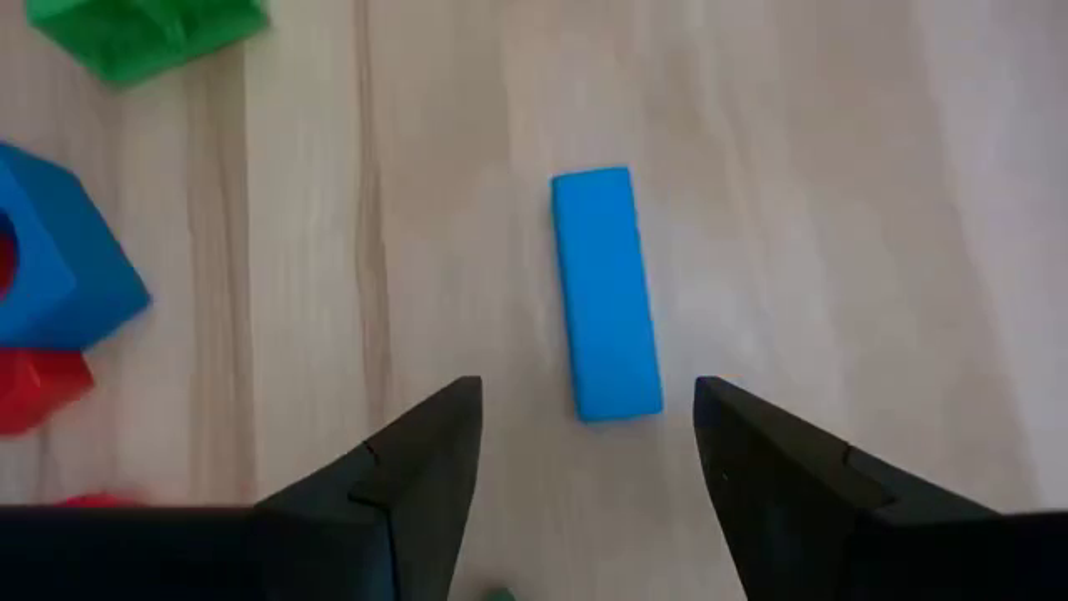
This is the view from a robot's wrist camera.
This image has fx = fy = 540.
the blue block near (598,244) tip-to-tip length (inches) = 3
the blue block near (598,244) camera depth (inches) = 6
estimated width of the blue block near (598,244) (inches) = 1
